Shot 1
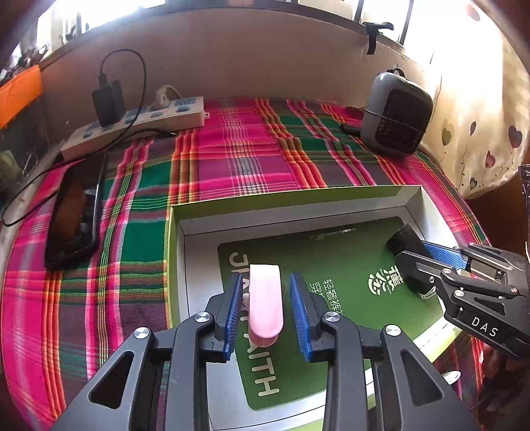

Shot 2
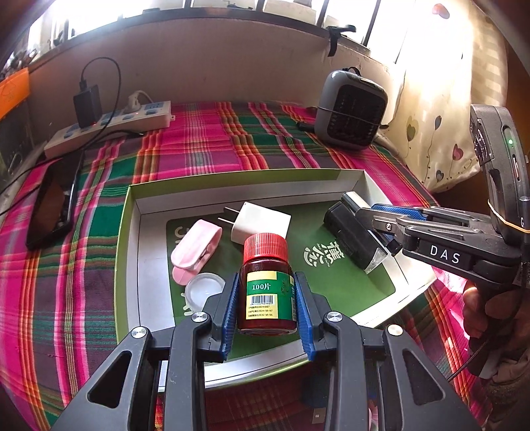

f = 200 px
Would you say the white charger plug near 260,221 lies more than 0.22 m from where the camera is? No.
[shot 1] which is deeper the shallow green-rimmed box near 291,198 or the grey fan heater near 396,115 The grey fan heater.
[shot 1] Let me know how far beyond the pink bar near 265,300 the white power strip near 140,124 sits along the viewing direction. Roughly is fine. Roughly 0.12 m.
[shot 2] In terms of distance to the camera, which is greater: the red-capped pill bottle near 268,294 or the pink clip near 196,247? The pink clip.
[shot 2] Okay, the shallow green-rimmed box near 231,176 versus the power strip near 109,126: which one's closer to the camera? The shallow green-rimmed box.
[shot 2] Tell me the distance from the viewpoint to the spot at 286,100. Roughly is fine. Roughly 0.41 m.
